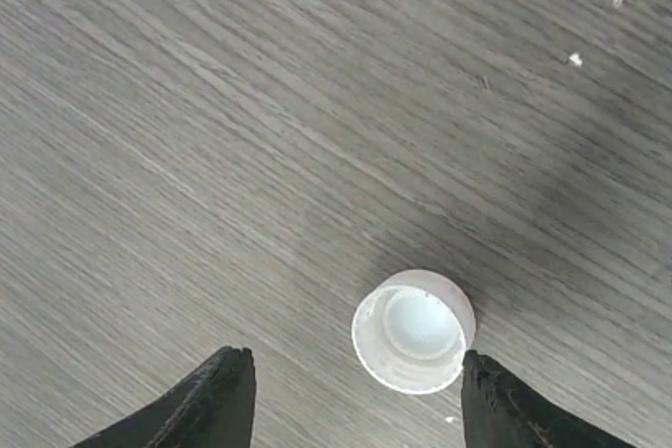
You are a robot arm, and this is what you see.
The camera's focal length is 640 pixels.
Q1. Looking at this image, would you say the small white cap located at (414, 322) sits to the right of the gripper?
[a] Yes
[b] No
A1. a

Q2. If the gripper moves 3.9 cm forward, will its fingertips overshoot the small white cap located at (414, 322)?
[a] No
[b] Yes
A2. b

